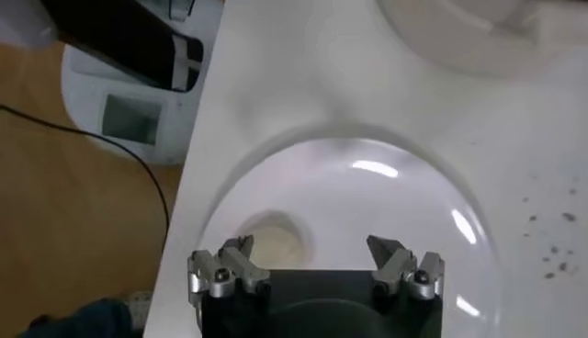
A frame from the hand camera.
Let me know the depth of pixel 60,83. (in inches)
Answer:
About 46.2 inches.
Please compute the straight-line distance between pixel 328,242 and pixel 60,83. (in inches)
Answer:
About 52.8 inches.
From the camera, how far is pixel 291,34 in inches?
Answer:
About 14.4 inches.
